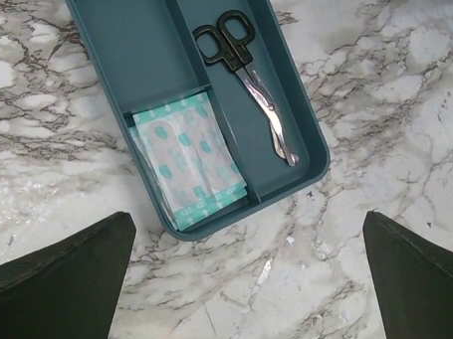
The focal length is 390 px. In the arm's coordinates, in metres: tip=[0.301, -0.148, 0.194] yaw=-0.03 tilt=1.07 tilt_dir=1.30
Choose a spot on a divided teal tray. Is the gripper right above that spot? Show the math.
Divided teal tray: pixel (137, 7)
Spot straight below the gripper: (172, 225)
Error right in the picture ≈ -0.031 m
Error up in the picture ≈ 0.176 m
Picture right, in the arm's axes = (cos(yaw), sin(yaw)) = (cos(-0.03), sin(-0.03)) = (1.000, -0.030)
Picture up, in the arm's axes = (-sin(yaw), cos(yaw)) = (0.030, 1.000)
Move = error right * picture right + error up * picture up = -0.031 * (1.000, -0.030) + 0.176 * (0.030, 1.000) = (-0.026, 0.177) m
Target = tip + move = (0.301, -0.148) + (-0.026, 0.177) = (0.275, 0.029) m
Length of the move = sqrt((-0.026)^2 + 0.177^2) = 0.179 m
Lined up (within 0.02 m)? 0.179 >= 0.02, so no
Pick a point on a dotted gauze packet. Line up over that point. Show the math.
Dotted gauze packet: pixel (199, 181)
Spot straight below the gripper: (172, 225)
Error right in the picture ≈ 0.024 m
Error up in the picture ≈ 0.036 m
Picture right, in the arm's axes = (cos(yaw), sin(yaw)) = (cos(-0.03), sin(-0.03)) = (1.000, -0.030)
Picture up, in the arm's axes = (-sin(yaw), cos(yaw)) = (0.030, 1.000)
Move = error right * picture right + error up * picture up = 0.024 * (1.000, -0.030) + 0.036 * (0.030, 1.000) = (0.025, 0.035) m
Target = tip + move = (0.301, -0.148) + (0.025, 0.035) = (0.326, -0.113) m
Length of the move = sqrt(0.025^2 + 0.035^2) = 0.043 m
Lined up before moving (within 0.02 m)? 0.043 >= 0.02, so no
